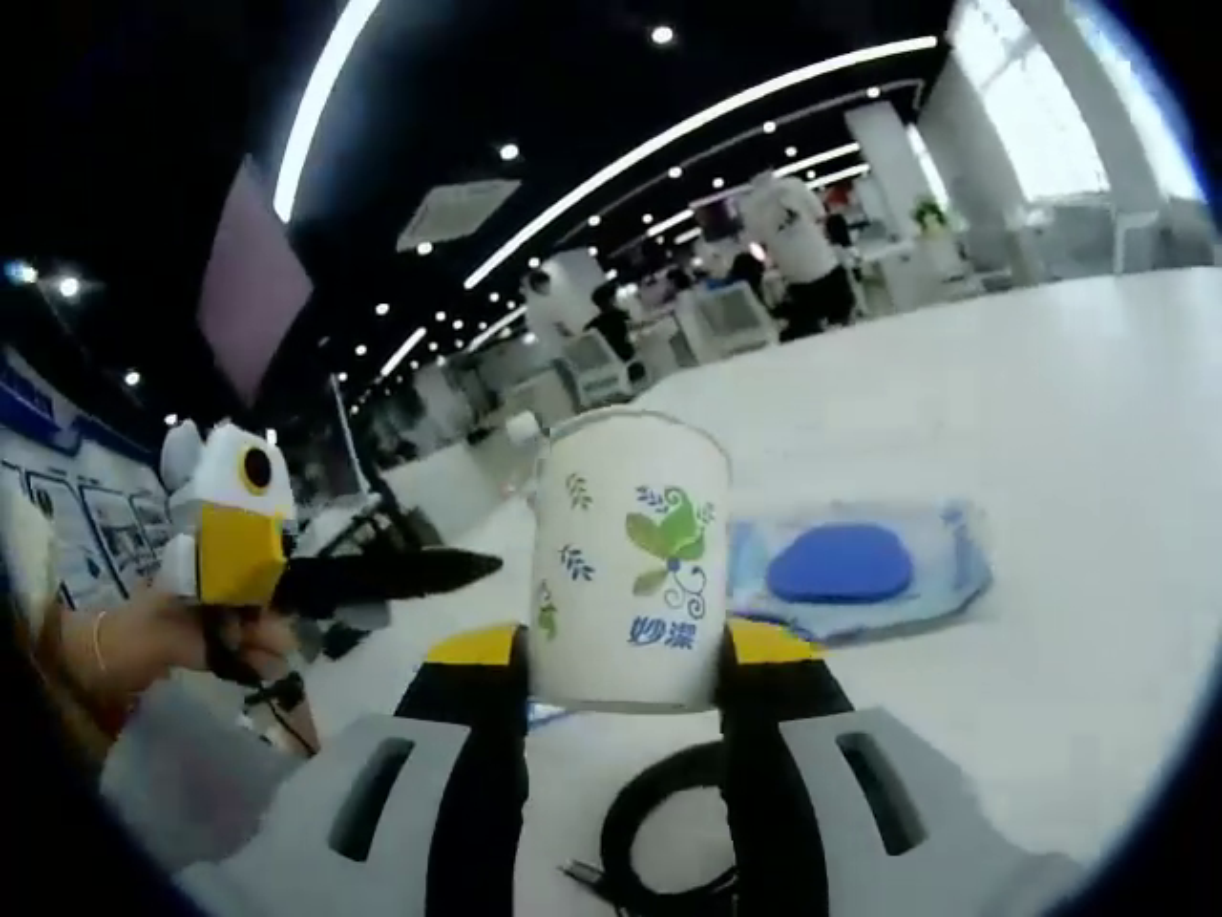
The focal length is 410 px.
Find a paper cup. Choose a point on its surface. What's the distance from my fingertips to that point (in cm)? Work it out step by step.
Where the fingertips would meet: pixel (653, 616), depth: about 12.8 cm
Paper cup: pixel (634, 486), depth: about 9.9 cm
Forward = object depth - fingertip depth = 9.9 - 12.8 = -2.9 cm
Right of the fingertips: about -0.8 cm
Down from the fingertips: about -4.7 cm
Total distance = sqrt(forward^2 + right^2 + down^2) = sqrt((-2.9)^2 + (-0.8)^2 + (-4.7)^2) = 5.6 cm
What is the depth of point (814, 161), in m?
4.015
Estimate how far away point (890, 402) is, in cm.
43.1
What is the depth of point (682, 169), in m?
4.392
